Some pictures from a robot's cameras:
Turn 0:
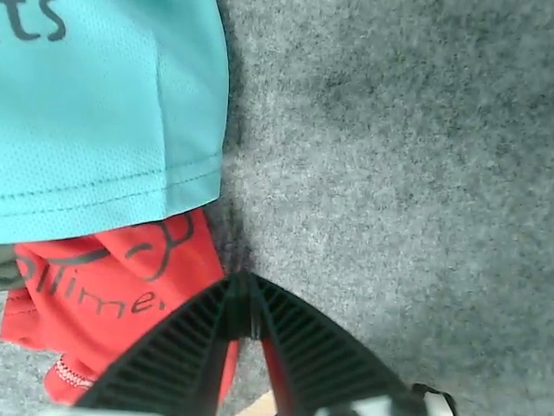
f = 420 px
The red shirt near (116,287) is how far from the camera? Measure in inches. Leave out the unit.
7
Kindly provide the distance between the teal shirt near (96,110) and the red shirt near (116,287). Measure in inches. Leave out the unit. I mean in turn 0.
3
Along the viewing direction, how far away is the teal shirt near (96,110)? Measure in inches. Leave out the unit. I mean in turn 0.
5
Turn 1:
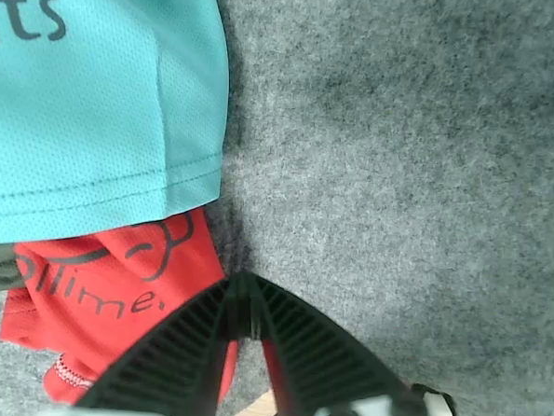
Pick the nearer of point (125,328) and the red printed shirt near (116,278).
red printed shirt near (116,278)
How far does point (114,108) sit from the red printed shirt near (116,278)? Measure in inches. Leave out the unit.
3
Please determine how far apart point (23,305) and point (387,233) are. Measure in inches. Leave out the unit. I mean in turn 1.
7
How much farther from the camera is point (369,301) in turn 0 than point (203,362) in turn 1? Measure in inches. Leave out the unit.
5
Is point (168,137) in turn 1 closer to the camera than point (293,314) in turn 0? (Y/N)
N
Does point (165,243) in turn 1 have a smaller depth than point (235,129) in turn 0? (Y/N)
Y
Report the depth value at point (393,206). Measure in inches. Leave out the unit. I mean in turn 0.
8
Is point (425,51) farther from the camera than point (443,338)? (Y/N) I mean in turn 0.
N
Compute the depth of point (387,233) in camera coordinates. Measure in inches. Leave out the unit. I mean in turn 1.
8
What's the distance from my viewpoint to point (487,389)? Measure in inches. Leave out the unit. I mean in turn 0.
10
